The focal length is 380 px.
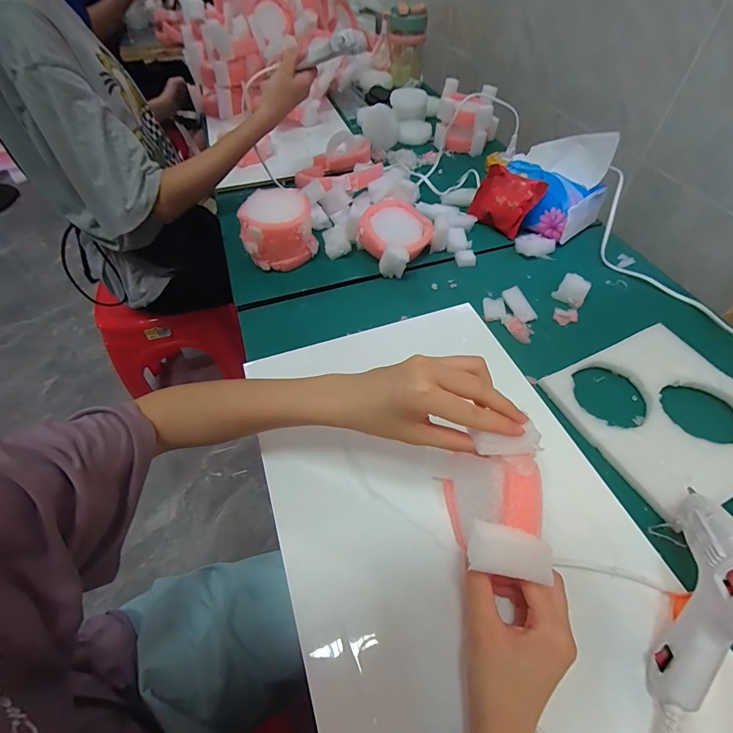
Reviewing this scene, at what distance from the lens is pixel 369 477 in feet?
1.190

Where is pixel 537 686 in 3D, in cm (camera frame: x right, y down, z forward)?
(10.4, 19.5, 23.3)

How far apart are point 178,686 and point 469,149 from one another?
3.082ft

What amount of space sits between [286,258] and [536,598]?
48.7 cm

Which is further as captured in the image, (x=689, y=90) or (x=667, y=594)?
(x=689, y=90)

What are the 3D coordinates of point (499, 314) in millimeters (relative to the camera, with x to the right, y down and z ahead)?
(173, -67, 496)

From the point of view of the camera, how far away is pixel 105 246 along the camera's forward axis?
0.700m

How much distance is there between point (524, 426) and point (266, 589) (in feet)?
1.164

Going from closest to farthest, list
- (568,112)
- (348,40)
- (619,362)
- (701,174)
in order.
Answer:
(619,362) → (348,40) → (701,174) → (568,112)

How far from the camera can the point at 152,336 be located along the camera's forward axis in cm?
92.4

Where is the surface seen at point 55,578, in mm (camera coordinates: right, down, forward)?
(-206, 140, 253)

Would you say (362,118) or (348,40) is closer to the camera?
(348,40)

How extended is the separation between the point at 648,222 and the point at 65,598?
0.931m

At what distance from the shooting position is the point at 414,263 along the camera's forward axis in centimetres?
56.6

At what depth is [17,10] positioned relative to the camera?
18.70 inches

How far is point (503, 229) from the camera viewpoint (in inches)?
23.33

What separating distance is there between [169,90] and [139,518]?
1122 millimetres

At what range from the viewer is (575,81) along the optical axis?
0.783 meters

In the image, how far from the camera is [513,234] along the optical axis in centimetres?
59.5

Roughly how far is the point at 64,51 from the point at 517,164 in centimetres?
65.2

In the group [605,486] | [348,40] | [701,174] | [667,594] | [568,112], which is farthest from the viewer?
[568,112]

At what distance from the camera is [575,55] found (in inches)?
30.49
